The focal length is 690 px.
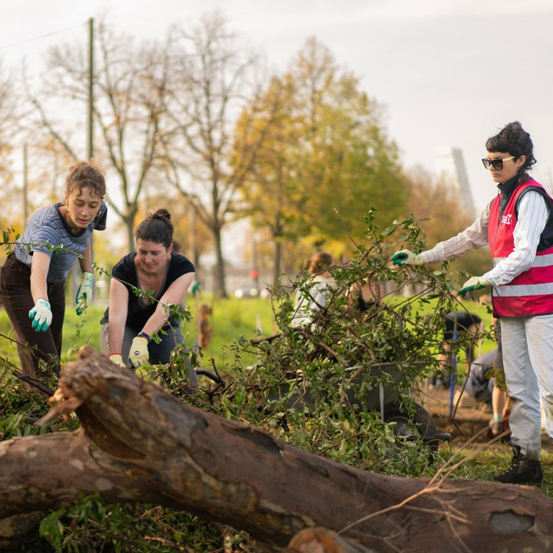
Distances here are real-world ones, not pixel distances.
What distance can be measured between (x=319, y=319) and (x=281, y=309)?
230 millimetres

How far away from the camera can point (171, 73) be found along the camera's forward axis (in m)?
21.9

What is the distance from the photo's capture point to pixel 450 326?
6.18 meters

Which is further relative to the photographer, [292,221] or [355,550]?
[292,221]

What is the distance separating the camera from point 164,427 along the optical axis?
2.14 metres

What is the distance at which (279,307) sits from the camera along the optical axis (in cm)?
411

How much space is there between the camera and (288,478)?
2.29 m

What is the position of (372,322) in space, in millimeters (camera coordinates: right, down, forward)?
(561, 271, 4043)

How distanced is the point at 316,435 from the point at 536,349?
1.40 metres

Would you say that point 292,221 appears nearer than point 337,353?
No

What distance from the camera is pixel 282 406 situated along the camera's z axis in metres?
3.48

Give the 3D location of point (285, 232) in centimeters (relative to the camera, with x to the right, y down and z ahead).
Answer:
(33, -165, 2594)

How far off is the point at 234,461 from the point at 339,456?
84 centimetres

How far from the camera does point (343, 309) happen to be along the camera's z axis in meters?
4.13

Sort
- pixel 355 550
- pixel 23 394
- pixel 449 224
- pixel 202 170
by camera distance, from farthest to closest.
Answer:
pixel 449 224
pixel 202 170
pixel 23 394
pixel 355 550

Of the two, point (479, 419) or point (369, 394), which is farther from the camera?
point (479, 419)

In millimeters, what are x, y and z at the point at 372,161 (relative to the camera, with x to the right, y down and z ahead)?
(3672, -4410, 26656)

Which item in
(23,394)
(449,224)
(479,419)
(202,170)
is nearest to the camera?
(23,394)

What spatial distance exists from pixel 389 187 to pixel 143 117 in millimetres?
9800

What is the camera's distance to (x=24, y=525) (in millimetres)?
2613

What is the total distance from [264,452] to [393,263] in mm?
2086

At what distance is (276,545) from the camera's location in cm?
238

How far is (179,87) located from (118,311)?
19338 millimetres
